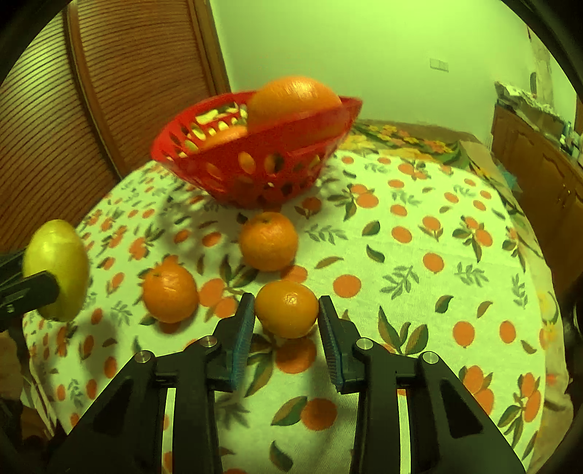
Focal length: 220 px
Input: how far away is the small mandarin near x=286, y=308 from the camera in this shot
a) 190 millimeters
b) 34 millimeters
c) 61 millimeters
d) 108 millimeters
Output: d
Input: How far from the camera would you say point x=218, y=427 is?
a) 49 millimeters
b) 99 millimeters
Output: b
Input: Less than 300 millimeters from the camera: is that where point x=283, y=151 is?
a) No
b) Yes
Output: b
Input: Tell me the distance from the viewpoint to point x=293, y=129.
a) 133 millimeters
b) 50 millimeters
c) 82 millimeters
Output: a
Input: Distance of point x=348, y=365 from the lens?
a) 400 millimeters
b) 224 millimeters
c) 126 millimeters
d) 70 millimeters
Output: d
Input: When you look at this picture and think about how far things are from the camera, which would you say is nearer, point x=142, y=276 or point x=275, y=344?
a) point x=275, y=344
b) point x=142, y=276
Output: a
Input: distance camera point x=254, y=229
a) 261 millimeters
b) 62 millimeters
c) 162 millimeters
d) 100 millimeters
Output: c
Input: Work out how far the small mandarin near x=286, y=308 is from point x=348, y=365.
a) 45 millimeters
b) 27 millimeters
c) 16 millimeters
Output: a
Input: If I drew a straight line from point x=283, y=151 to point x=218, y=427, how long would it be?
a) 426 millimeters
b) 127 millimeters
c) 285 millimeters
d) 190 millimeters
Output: d
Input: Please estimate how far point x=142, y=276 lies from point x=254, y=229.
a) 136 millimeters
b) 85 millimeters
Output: a
